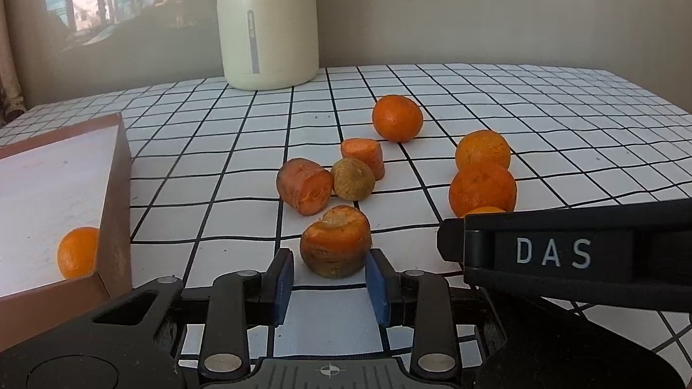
is the orange at pixel (396, 118) thinner than 2 cm across
Answer: No
Tell me: the orange at pixel (396, 118) or the brown box at pixel (33, 309), which is nearer the camera?
Answer: The brown box
